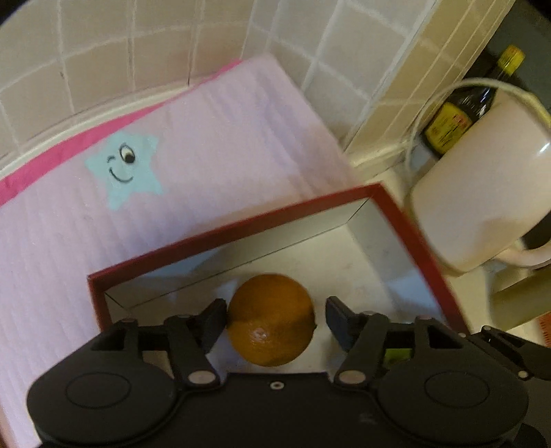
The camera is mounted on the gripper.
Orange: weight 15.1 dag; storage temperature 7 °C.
1. So how far is the dark sauce bottle near <461, 110> from the blue star near <127, 169>? Answer in a sentence.
The Euclidean distance from the dark sauce bottle near <461, 110> to the blue star near <127, 169> measures 47.7 centimeters.
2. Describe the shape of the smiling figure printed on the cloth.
It is shaped like a star.
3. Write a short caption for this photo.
A black gripper reaches over an orange in a white box with a dark red rim.
4. How far into the scene is the dark sauce bottle near <461, 110>, counting from the camera? Answer in a sentence.
By my estimate, the dark sauce bottle near <461, 110> is 29.7 centimeters from the camera.
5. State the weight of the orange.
15.1 dag
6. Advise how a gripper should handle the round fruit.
Grip it gently around its sides so that it isn't squashed or bruised.
